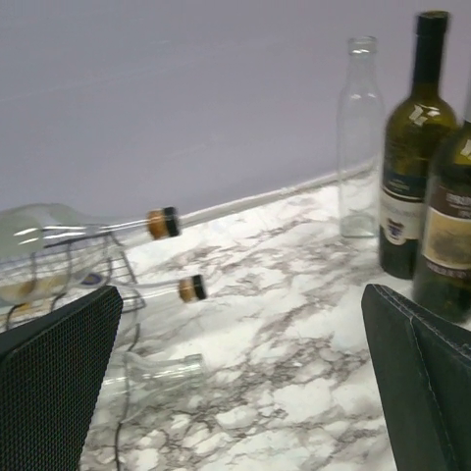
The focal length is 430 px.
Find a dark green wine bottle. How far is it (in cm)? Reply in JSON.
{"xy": [423, 118], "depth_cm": 41.3}
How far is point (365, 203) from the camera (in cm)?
57.0
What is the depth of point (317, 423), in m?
0.397
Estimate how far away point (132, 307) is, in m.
0.500
